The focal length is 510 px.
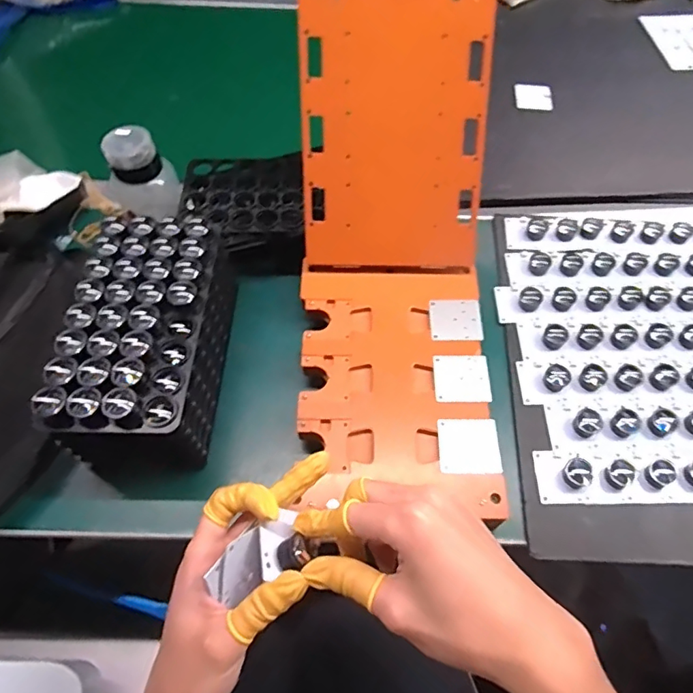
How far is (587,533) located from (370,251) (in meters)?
0.305

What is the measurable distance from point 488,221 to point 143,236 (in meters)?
0.360

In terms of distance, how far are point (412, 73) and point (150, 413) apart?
344 mm

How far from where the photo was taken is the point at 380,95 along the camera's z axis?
43.4 cm

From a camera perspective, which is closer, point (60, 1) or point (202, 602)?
point (202, 602)

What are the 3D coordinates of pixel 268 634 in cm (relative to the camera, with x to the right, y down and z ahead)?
(-7.7, 29.1, 53.1)

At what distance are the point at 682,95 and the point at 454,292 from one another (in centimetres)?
48.8

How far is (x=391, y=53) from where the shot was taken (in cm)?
42.3

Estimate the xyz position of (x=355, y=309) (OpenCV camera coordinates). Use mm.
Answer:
(10, -35, 481)

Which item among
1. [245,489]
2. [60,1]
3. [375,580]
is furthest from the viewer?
[60,1]

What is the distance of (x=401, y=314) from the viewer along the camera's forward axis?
1.562 feet

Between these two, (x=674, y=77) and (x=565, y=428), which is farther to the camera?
(x=674, y=77)

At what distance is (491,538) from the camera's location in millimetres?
278

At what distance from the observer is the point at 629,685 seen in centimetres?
79.8

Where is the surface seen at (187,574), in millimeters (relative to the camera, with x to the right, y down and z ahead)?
(-91, 132, 309)

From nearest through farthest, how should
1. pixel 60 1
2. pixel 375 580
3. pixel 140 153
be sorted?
1. pixel 375 580
2. pixel 140 153
3. pixel 60 1

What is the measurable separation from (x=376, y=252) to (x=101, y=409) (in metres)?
0.267

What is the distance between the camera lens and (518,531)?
0.407m

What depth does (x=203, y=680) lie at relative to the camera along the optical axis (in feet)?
0.946

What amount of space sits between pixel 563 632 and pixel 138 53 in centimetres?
94.8

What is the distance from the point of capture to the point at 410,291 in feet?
1.596

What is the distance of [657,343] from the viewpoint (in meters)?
0.479

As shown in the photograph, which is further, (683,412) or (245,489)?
(683,412)
